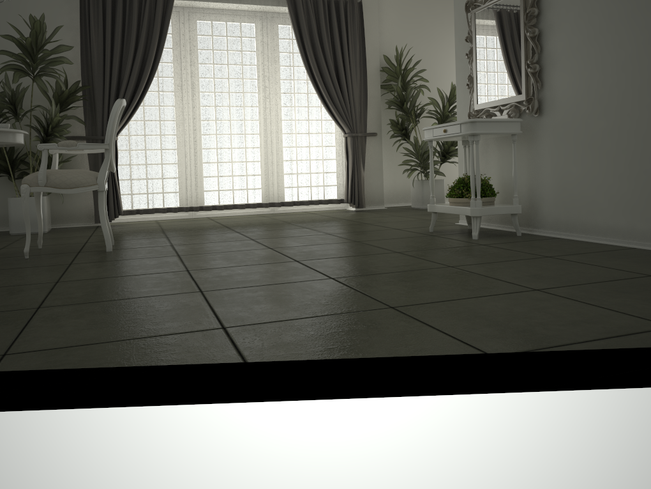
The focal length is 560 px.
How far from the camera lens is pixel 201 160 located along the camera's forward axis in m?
6.44

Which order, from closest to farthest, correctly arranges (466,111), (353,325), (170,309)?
(353,325)
(170,309)
(466,111)

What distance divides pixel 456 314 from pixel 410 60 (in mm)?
5708

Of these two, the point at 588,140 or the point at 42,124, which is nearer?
the point at 588,140

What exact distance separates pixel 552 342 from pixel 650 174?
2.01 metres

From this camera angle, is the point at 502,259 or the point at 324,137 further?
the point at 324,137

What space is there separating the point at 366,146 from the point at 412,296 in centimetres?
496

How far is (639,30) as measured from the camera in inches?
118

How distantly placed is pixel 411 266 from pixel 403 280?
0.35 m

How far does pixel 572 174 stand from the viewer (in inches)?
141

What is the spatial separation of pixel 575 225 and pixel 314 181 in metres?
3.71

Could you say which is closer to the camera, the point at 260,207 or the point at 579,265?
the point at 579,265

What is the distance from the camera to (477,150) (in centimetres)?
373

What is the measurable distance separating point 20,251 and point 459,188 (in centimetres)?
317

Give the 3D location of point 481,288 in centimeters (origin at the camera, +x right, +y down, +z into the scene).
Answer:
(62, 17, 225)

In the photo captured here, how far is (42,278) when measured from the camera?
2865 mm

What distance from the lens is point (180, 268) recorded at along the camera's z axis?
3.03m

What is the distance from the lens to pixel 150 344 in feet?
5.47

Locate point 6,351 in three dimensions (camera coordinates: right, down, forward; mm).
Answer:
(-913, 304, 1649)

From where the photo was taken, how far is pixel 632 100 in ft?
10.2

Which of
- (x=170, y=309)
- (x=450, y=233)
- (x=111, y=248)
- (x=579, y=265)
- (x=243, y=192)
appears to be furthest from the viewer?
(x=243, y=192)

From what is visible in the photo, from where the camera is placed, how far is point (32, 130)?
5.85 meters

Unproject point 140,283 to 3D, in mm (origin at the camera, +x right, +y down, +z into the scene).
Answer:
(-853, 178, 2629)
